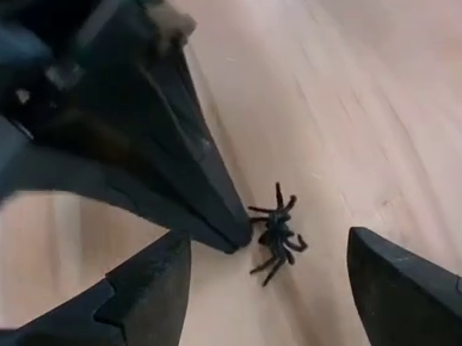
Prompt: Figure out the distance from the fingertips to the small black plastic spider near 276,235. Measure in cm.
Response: 2.6 centimeters

